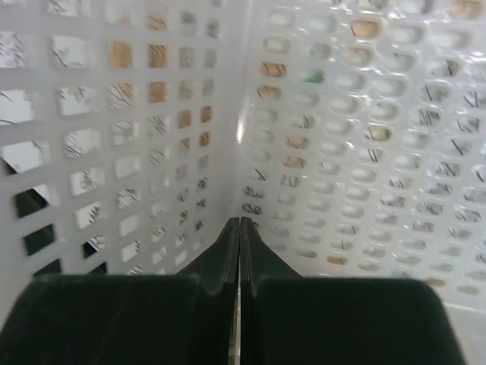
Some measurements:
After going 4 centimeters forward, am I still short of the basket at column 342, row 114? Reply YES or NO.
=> NO.
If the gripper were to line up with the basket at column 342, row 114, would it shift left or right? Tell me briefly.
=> right
